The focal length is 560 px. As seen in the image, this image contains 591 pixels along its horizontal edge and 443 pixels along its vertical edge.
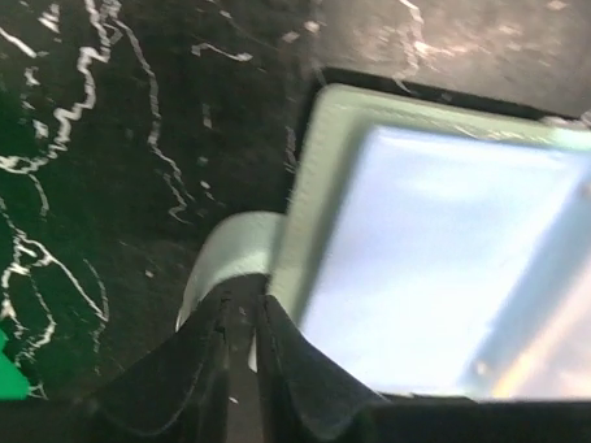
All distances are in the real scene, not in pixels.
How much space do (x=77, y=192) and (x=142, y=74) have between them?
0.04 meters

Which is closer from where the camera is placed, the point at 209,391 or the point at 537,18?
the point at 209,391

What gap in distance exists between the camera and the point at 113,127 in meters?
0.14

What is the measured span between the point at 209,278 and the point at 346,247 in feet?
0.14

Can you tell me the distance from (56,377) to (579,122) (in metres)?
0.19

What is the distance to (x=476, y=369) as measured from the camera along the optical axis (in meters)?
0.20

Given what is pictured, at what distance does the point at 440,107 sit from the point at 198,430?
0.10 meters

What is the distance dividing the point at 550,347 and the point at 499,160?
75mm

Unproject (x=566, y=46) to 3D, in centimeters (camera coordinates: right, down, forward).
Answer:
(6.3, -4.1, 13.7)

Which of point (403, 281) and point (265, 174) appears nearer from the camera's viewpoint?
point (265, 174)

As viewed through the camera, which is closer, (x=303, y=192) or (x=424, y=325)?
(x=303, y=192)

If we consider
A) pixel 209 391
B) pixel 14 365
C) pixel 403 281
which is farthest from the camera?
pixel 14 365

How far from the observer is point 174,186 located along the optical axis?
15.5 cm

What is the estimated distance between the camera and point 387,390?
201 mm

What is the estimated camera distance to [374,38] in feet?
0.44

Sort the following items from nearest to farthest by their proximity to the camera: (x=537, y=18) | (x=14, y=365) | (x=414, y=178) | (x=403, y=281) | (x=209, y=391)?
(x=209, y=391), (x=537, y=18), (x=414, y=178), (x=403, y=281), (x=14, y=365)

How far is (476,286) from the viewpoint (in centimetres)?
17.7

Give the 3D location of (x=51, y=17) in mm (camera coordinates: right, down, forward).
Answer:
(-57, -48, 128)

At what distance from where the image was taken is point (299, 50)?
0.443ft

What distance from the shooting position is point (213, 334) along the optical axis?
111mm

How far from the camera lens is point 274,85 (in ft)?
0.46

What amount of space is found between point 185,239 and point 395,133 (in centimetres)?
6.7

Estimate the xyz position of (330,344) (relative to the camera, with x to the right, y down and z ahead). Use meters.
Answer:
(0.011, 0.041, 0.186)
